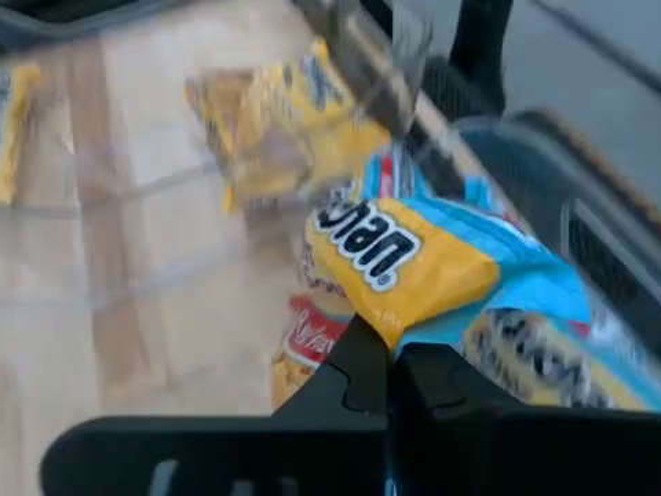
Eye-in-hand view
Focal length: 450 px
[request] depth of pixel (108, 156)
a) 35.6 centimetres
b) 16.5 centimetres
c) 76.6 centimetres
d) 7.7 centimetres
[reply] a)
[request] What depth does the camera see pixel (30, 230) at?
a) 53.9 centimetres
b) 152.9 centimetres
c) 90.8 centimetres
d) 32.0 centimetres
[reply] d)
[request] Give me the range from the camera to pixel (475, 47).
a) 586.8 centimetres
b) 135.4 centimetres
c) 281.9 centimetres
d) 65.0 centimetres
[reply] b)
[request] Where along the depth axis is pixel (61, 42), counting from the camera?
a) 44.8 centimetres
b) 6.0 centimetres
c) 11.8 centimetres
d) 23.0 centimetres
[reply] a)
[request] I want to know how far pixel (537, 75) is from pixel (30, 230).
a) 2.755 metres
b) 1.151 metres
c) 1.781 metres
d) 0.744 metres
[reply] c)
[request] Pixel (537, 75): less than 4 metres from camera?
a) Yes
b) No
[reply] a)
